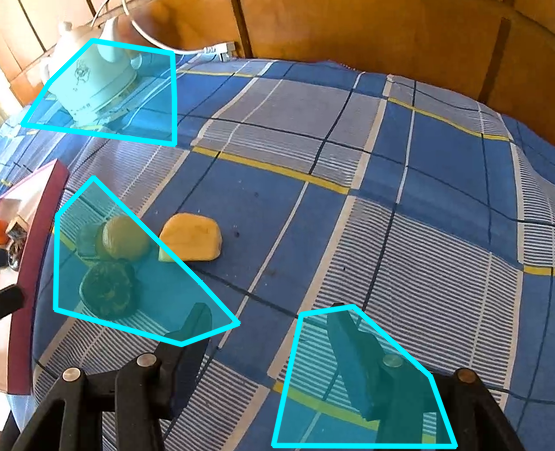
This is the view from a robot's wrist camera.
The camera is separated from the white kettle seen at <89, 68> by 29.3 cm.
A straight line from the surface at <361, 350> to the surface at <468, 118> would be 32.4 cm long.
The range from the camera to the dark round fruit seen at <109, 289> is 16.5 cm.
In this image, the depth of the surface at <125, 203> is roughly 24.1 cm.
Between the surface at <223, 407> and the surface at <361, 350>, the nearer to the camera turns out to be the surface at <361, 350>.
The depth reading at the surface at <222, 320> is 17.3 cm.
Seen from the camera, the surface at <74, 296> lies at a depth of 18.7 cm.
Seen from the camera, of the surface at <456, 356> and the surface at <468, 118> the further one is the surface at <468, 118>.
